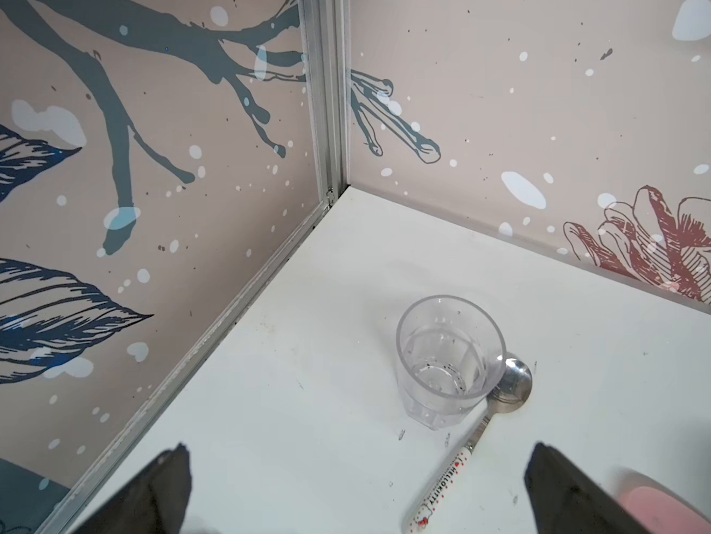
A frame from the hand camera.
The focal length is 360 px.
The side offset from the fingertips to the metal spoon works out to 13.6 centimetres to the right.
